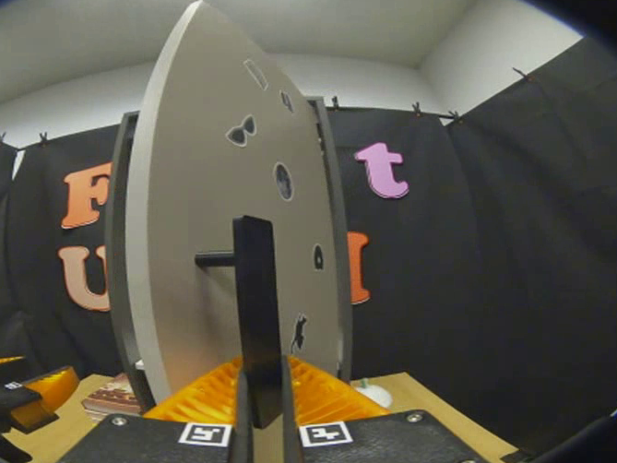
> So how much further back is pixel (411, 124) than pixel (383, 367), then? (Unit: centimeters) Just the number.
16.8
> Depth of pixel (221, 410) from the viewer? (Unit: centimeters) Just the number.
7.9
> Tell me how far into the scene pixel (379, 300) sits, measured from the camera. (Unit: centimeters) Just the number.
97.6
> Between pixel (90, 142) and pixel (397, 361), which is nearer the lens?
pixel (90, 142)
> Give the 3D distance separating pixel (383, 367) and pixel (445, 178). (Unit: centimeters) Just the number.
84.8
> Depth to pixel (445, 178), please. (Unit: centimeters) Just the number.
107.2
